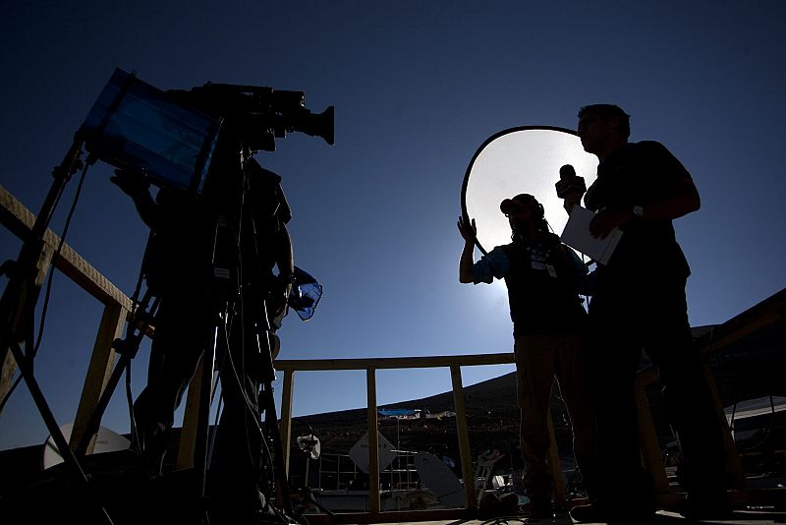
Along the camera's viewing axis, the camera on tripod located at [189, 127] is 197 cm out.
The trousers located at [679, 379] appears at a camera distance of 226 cm.
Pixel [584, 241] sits 256 cm from the camera.
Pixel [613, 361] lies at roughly 247 cm from the camera.
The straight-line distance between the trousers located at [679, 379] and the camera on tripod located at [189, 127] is 236 cm.
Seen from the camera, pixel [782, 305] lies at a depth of 253 cm.
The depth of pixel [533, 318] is 330 cm.
